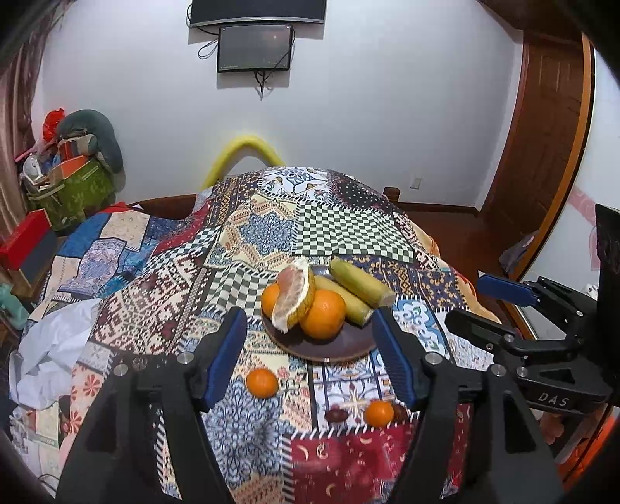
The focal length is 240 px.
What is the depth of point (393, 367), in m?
0.08
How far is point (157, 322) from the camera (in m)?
0.28
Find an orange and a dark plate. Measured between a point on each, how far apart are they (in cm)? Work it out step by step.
Orange: at (324, 321), depth ≈ 28.0 cm
Dark plate: at (353, 342), depth ≈ 30.5 cm
Difference across the image ≈ 5.8 cm
Depth difference = 30.5 - 28.0 = 2.5 cm
Distance = √(difference across the image² + depth difference²) = √(5.8² + 2.5²) = 6.3 cm
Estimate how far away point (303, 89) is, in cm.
114.6
